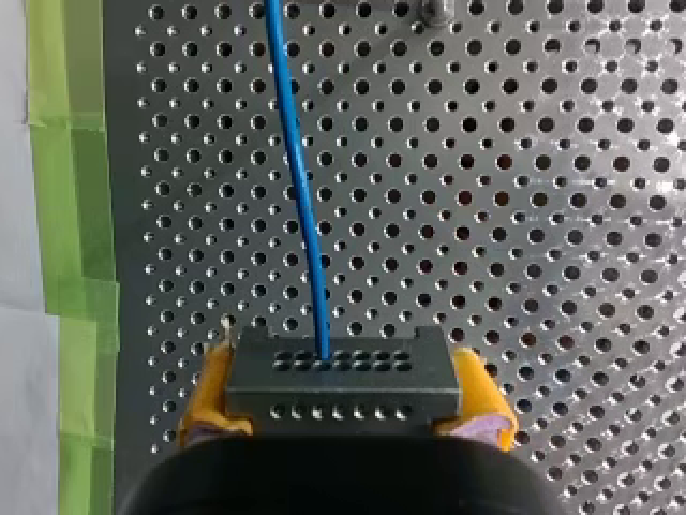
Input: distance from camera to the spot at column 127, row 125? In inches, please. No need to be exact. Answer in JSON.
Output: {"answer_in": 15}
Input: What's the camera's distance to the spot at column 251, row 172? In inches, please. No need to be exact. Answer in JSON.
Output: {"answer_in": 15}
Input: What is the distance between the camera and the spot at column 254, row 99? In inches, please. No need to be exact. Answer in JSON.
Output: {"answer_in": 15}
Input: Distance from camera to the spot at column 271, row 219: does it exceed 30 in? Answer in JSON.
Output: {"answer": false}
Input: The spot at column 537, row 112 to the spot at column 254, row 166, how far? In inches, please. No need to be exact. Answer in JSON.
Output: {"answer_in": 6}
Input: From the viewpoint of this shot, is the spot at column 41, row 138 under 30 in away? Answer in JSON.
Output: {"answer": true}
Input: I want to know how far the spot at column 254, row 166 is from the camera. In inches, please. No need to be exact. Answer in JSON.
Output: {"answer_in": 15}
